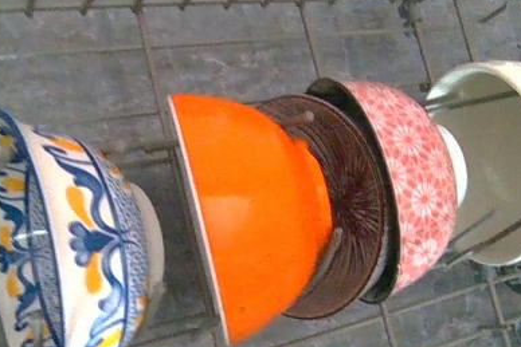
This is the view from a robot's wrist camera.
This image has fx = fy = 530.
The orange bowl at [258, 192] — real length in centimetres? Approx. 9.0 centimeters.
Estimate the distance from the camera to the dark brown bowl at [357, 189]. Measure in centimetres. Approx. 22.8 centimeters.
